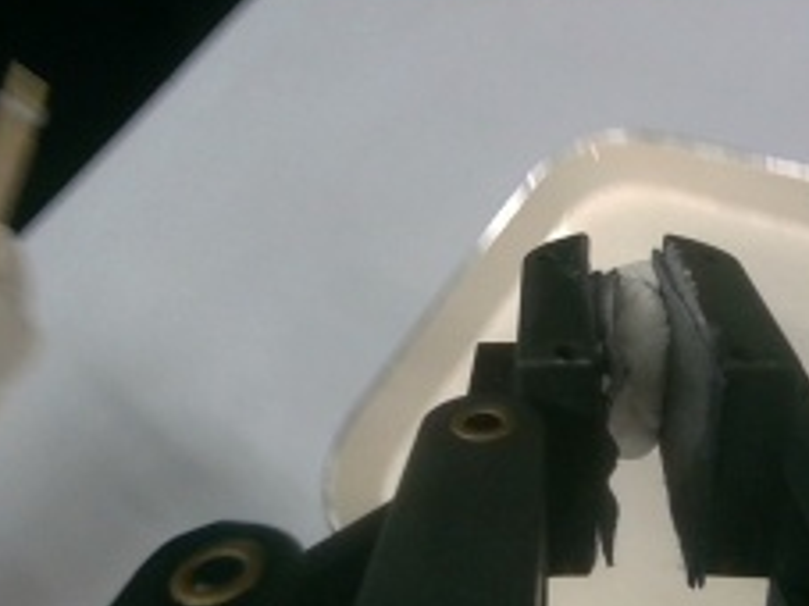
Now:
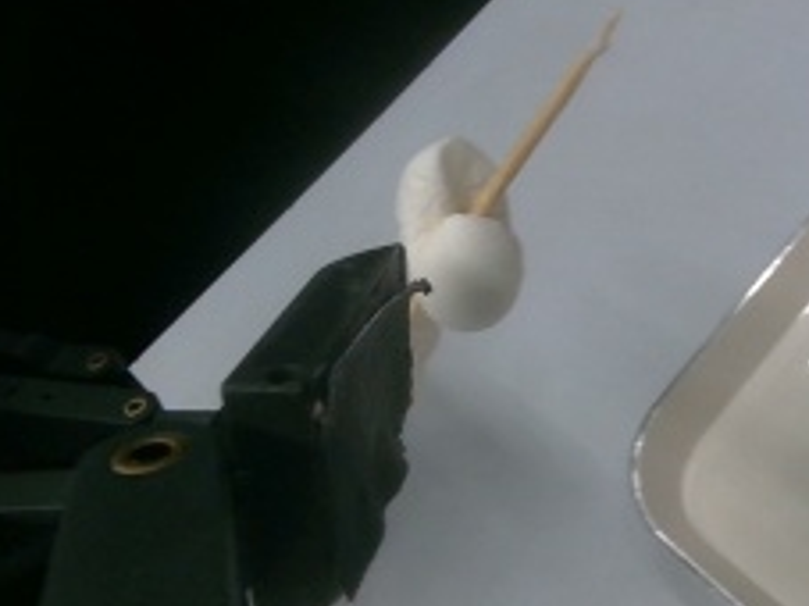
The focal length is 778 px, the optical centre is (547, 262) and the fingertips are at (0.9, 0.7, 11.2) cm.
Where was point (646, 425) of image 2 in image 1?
[341, 437]
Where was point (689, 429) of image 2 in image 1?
[388, 435]
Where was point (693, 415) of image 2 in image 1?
[392, 420]
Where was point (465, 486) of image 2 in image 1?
[170, 522]
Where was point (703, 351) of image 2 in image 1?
[399, 356]
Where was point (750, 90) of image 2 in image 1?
[467, 98]
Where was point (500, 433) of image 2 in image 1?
[210, 462]
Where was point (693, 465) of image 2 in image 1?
[390, 471]
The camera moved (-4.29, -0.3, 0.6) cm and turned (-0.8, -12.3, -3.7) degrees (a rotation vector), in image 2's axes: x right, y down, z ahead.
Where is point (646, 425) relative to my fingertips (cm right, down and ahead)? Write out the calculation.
Same point in image 1: (341, 437)
Lens distortion: small
With the camera's turn undone = (341, 437) rotated by (0.8, 12.3, 3.7) degrees = (503, 412)
Parallax in x = 503 - 646 = -143 px
Pixels from centre = 503 - 547 = -44 px
Depth = (focal length * move right - pixels from centre * move ahead) / parallax = (778 * (-4.29) - (-44) * 0.6) / (-143) = (-3337.62 - (-26.4)) / (-143) = -3311.22 / (-143) = 23.2 cm
Right of the camera = (x - centre x) * depth / focal length = (646 - 547) * 23.2 / 778 = 3.0 cm
Down from the camera = (y - centre y) * depth / focal length = (425 - 262) * 23.2 / 778 = 4.9 cm
From the fingertips = (right, down, depth) - fingertips = (3.0, 4.9, 23.2) - (0.9, 0.7, 11.2) = (2.1, 4.2, 12.0) cm
Would closing now pinch that exact spot? no
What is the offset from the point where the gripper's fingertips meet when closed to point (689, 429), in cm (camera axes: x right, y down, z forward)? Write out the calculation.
Same point in image 1: (388, 435)
Lens distortion: small
With the camera's turn undone = (388, 435) rotated by (0.8, 12.3, 3.7) degrees = (547, 415)
Parallax in x = 547 - 689 = -142 px
Pixels from centre = 547 - 547 = 0 px
Depth = (focal length * move right - pixels from centre * move ahead) / parallax = (778 * (-4.29) - 0 * 0.6) / (-142) = (-3337.62 - 0) / (-142) = -3337.62 / (-142) = 23.5 cm
Right of the camera = (x - centre x) * depth / focal length = (689 - 547) * 23.5 / 778 = 4.3 cm
Down from the camera = (y - centre y) * depth / focal length = (429 - 262) * 23.5 / 778 = 5.0 cm
From the fingertips = (right, down, depth) - fingertips = (4.3, 5.0, 23.5) - (0.9, 0.7, 11.2) = (3.4, 4.3, 12.3) cm
Would closing now pinch that exact spot? no
